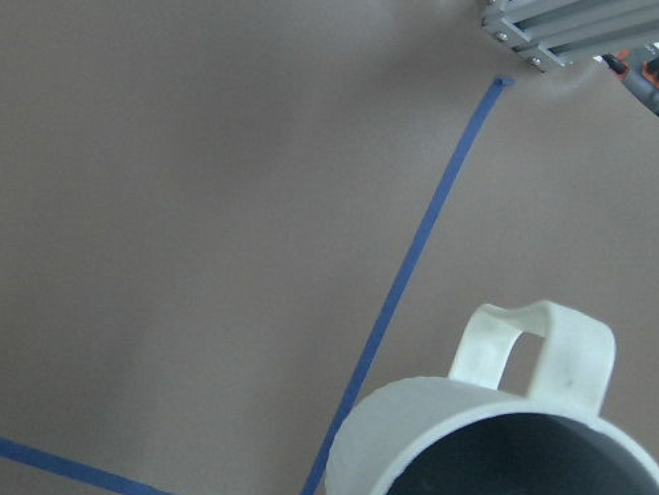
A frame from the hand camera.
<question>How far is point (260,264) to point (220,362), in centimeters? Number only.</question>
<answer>6.6</answer>
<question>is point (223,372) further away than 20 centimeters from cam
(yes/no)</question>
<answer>yes</answer>
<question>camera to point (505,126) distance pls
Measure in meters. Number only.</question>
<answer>0.446</answer>
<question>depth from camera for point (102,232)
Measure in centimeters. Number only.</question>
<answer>35.2</answer>
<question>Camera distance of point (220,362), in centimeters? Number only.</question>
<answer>38.7</answer>
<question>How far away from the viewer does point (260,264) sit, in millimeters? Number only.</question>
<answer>390</answer>
